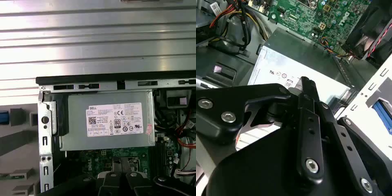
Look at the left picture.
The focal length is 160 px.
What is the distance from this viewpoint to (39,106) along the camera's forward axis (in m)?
0.214

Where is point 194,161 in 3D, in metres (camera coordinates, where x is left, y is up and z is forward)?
(-0.213, -0.140, 0.336)

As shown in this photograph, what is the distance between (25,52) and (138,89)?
1.006ft

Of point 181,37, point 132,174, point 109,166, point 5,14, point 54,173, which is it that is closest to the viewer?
point 132,174

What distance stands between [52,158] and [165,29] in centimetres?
37.4

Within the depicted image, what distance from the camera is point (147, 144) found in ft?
0.712

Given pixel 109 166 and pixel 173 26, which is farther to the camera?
pixel 173 26

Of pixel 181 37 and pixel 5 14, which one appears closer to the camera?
pixel 181 37

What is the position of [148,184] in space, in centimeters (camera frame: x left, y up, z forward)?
(-3.1, -5.3, 9.4)

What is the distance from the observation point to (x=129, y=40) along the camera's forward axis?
385 millimetres

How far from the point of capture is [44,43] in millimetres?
396

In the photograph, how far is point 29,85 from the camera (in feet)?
1.292

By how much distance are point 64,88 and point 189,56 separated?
12.69 inches

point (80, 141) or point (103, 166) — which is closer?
point (80, 141)

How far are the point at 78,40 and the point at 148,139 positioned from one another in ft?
0.938

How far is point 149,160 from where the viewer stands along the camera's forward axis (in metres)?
0.351

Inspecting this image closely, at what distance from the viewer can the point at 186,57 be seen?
1.230 feet

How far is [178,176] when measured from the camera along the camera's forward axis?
0.322 m

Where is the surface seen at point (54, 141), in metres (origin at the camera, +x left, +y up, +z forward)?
(0.057, -0.058, 0.216)

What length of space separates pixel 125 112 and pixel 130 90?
0.031 m

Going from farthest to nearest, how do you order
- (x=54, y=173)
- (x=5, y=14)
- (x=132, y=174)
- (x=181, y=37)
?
1. (x=5, y=14)
2. (x=181, y=37)
3. (x=54, y=173)
4. (x=132, y=174)

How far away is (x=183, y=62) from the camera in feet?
1.230

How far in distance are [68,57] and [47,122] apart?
221 millimetres
